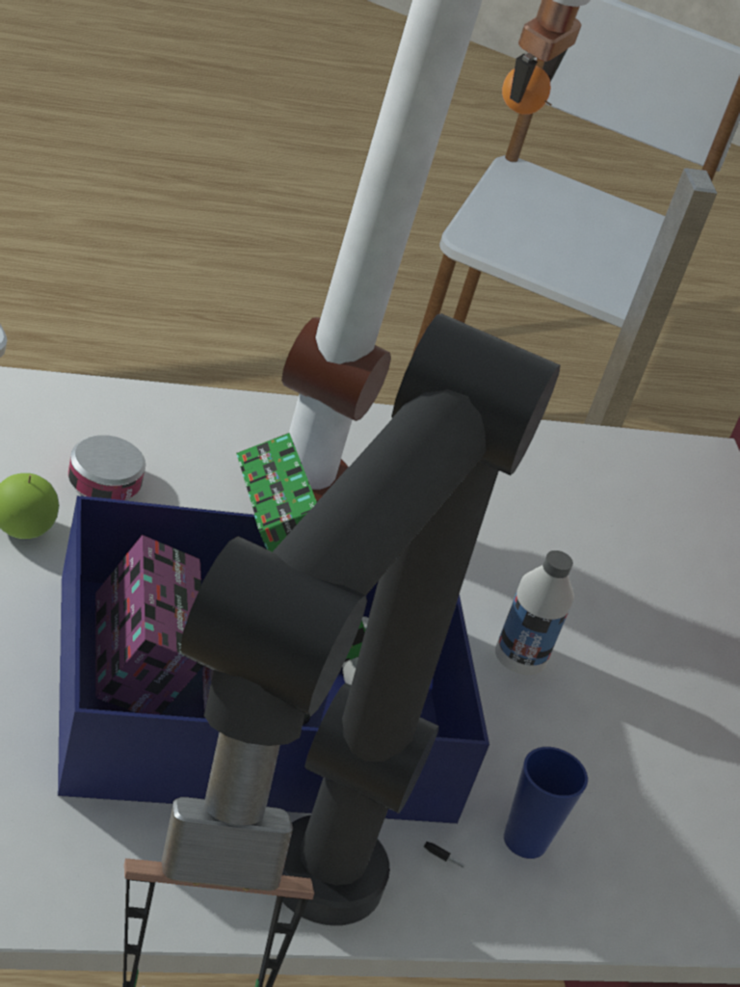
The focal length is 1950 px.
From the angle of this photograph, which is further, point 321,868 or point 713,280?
point 713,280

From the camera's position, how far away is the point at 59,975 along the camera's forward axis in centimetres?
279.5

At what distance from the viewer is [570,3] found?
2.282 m

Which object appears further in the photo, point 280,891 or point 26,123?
point 26,123

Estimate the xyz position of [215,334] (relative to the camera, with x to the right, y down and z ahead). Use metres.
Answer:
(-0.322, -0.330, 4.053)

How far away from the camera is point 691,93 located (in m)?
3.750

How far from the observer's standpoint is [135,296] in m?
4.089

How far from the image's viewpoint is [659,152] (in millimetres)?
5124

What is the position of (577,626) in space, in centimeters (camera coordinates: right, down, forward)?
(23.7, 15.2, 222.1)

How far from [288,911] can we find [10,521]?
1.765 feet

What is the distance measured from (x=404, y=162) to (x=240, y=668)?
0.875 metres

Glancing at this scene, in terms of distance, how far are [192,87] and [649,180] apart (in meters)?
1.190

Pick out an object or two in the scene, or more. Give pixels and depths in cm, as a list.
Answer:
- plug (441, 853): 190.8 cm
- cup (543, 800): 187.4 cm

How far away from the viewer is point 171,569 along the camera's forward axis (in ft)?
6.507

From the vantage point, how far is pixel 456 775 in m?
1.903

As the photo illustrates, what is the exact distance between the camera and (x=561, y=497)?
7.856ft

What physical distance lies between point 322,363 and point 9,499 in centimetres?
36.8

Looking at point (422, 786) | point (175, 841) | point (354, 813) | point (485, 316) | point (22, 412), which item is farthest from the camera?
point (485, 316)
